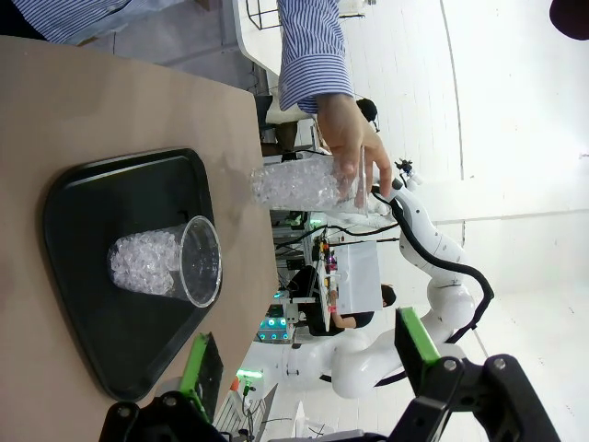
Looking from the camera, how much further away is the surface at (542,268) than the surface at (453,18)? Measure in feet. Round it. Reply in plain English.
In this image, the surface at (542,268) is behind the surface at (453,18) by roughly 2ft.

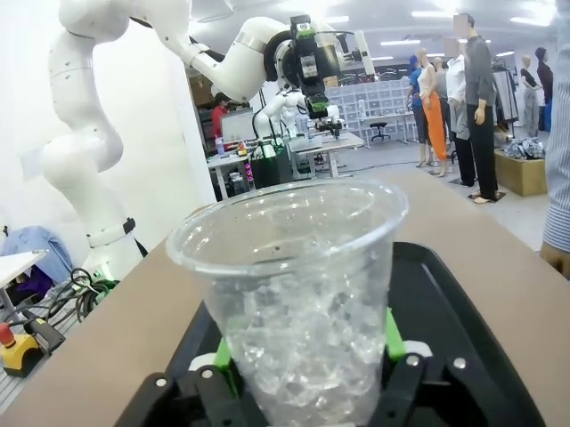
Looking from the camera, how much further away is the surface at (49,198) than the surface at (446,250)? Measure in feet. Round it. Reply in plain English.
In this image, the surface at (49,198) is behind the surface at (446,250) by roughly 5ft.

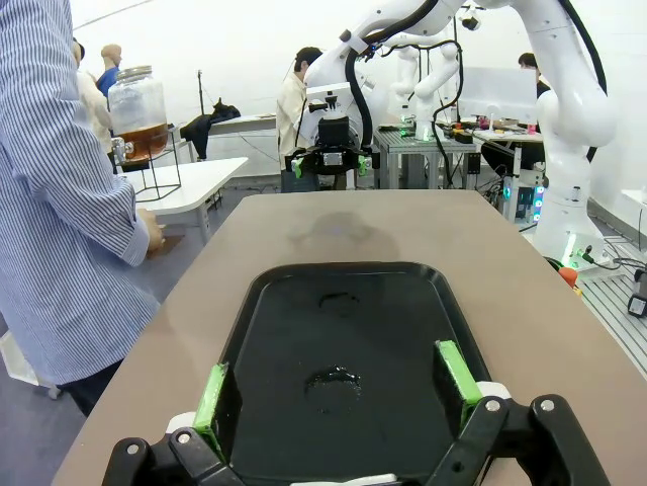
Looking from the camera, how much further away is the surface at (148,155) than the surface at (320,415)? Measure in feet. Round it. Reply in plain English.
In this image, the surface at (148,155) is behind the surface at (320,415) by roughly 2ft.

